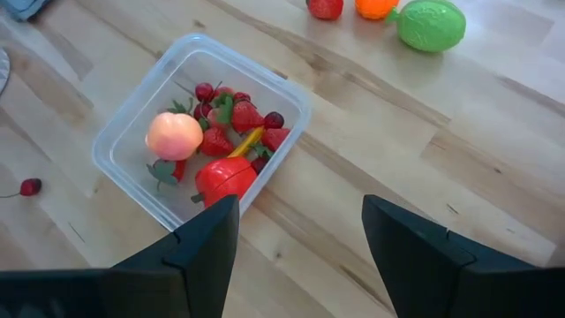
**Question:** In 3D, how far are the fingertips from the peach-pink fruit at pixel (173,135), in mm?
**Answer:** 208 mm

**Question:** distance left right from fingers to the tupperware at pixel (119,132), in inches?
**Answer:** left: 7.0 in

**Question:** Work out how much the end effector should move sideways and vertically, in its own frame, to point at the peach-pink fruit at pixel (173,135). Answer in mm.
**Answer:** left: 115 mm; down: 21 mm

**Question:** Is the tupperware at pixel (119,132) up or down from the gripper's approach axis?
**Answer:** down

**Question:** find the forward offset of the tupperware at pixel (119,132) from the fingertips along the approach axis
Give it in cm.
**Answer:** 18.8 cm

